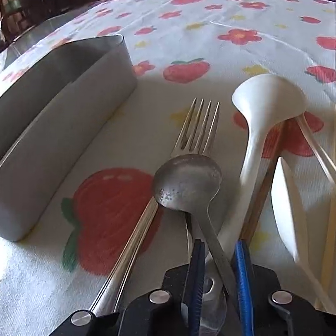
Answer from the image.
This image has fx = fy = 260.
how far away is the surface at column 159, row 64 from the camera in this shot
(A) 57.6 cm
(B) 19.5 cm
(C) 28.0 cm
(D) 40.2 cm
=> (C) 28.0 cm
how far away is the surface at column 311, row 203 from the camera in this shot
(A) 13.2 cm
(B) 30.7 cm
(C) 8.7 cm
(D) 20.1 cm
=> (A) 13.2 cm
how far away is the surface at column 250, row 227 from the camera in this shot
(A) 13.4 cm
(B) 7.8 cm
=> (A) 13.4 cm
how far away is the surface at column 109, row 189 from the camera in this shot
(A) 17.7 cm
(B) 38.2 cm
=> (A) 17.7 cm
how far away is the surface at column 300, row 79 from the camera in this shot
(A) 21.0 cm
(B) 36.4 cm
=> (A) 21.0 cm
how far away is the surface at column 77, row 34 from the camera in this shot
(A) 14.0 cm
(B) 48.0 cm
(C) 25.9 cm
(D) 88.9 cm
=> (B) 48.0 cm
